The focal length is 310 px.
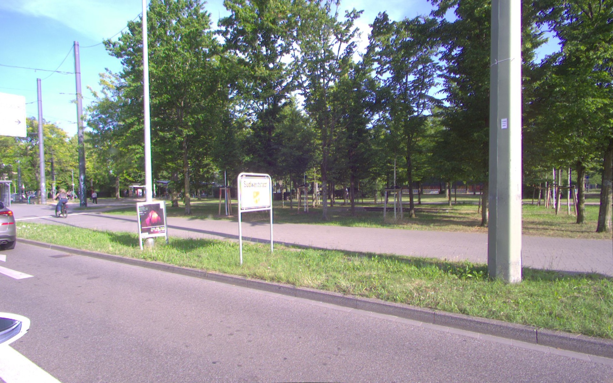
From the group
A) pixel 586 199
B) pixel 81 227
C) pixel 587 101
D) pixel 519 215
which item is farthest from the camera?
pixel 81 227

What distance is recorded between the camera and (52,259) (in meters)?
7.77

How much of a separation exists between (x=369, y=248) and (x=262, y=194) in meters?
2.79

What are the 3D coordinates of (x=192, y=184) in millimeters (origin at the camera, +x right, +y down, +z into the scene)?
(-7751, -862, 21298)

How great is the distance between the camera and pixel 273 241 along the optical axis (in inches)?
334

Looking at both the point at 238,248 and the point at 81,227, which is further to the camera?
the point at 81,227

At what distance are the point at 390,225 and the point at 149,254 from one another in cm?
745

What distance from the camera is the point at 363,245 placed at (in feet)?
24.8

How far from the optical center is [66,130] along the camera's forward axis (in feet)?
141

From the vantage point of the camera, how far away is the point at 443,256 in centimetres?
632

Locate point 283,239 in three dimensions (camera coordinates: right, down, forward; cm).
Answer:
(-65, 114, 888)

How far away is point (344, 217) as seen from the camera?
1431 cm

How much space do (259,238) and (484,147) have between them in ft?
24.1

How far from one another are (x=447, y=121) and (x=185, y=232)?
918 cm

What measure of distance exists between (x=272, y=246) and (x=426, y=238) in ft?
13.6

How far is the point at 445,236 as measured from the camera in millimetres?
8469

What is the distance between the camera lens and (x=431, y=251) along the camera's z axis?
272 inches

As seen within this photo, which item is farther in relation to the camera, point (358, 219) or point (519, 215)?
point (358, 219)

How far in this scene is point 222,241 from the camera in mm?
8484

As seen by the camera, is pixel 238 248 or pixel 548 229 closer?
pixel 238 248

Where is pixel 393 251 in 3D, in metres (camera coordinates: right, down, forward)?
(1.90, 1.14, 6.89)

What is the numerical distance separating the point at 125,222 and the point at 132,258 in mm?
8039

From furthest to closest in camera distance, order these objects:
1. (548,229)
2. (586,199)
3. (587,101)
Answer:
(586,199) → (548,229) → (587,101)
